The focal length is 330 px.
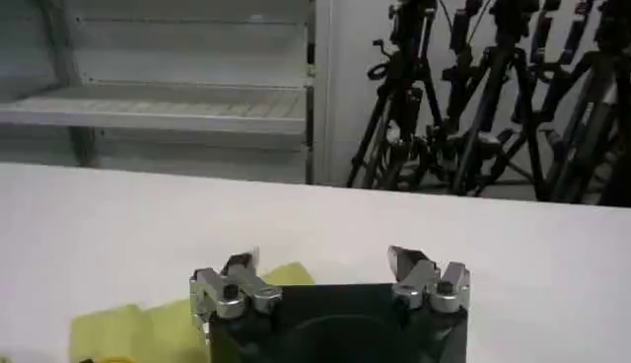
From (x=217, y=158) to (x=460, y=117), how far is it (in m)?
0.871

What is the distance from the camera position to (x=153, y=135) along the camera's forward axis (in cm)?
124.5

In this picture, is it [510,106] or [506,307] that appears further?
[510,106]

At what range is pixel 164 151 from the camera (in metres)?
1.267

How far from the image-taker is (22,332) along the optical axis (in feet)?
0.649

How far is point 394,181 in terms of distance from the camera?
35.07 inches

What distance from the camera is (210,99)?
0.992 meters

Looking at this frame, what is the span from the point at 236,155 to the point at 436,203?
1019 mm

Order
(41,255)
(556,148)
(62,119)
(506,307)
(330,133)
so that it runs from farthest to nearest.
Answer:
(330,133) → (556,148) → (62,119) → (41,255) → (506,307)

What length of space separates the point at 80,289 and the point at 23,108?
96.9 centimetres

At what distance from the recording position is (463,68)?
0.843 m

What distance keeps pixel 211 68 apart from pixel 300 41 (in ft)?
1.070

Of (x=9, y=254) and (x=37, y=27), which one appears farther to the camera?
(x=37, y=27)

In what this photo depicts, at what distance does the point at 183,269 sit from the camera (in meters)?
0.248

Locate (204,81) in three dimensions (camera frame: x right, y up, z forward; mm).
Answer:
(-408, 378, 1156)

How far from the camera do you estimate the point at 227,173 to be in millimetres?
1294

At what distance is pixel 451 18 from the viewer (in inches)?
43.16

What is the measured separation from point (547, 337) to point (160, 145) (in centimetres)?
132.6

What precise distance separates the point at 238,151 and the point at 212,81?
10.38 inches

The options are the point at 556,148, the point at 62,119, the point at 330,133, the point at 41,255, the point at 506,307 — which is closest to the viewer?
the point at 506,307

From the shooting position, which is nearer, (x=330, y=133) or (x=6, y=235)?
(x=6, y=235)

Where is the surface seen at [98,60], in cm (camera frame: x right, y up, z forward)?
(-79.2, 45.4, 115.5)

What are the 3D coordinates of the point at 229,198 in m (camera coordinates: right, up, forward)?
(-0.094, -0.011, 0.341)
